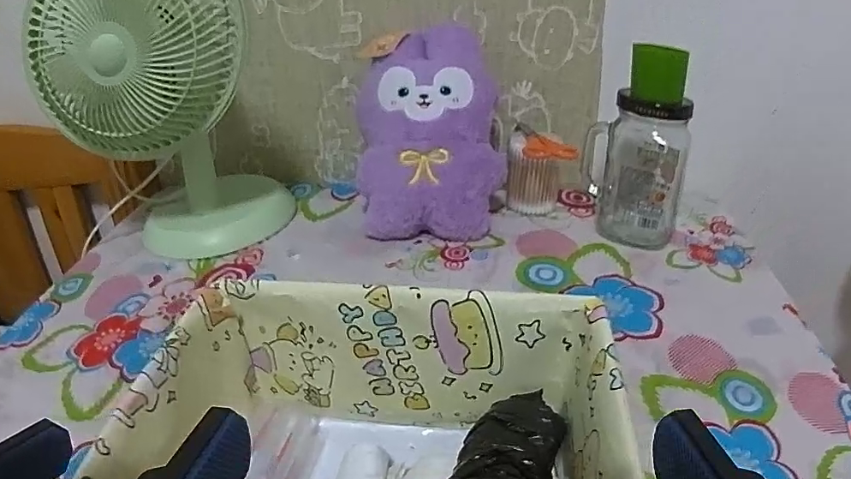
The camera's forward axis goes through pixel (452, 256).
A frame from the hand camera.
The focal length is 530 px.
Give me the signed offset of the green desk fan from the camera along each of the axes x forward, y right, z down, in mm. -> (322, -242, -177)
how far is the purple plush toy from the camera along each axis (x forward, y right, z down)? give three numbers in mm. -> (467, -15, -91)
